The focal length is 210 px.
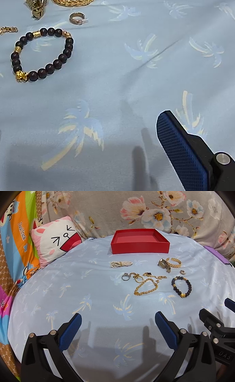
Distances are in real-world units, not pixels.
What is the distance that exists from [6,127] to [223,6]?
0.34m

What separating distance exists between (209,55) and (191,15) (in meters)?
0.08

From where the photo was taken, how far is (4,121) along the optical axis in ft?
0.46

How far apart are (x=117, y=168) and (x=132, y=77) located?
3.18 inches

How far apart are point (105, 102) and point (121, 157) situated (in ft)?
0.15

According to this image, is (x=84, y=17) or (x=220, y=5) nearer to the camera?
(x=84, y=17)

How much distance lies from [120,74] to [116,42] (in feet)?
0.14

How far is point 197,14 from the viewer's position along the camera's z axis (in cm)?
26.5

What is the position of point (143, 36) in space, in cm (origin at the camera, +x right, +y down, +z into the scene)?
(2.8, -6.2, 22.0)

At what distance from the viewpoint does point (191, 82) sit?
0.19m

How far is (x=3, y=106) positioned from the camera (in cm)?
14.7

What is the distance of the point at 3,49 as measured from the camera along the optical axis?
0.18 m

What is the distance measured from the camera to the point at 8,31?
197 mm

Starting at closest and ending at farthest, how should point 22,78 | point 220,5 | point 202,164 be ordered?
point 202,164 → point 22,78 → point 220,5

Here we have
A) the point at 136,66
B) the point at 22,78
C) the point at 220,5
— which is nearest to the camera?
the point at 22,78

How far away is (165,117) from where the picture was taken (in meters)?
0.11

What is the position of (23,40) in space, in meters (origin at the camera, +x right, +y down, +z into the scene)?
(-0.091, -0.052, 0.186)

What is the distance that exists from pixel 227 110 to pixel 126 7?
172 millimetres

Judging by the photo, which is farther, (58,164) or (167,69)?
(167,69)

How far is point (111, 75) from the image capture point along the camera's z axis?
0.18 m

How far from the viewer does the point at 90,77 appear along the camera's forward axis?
0.581 ft

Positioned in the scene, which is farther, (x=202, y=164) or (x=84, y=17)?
(x=84, y=17)

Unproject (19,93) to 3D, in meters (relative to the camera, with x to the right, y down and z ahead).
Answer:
(-0.078, 0.000, 0.157)
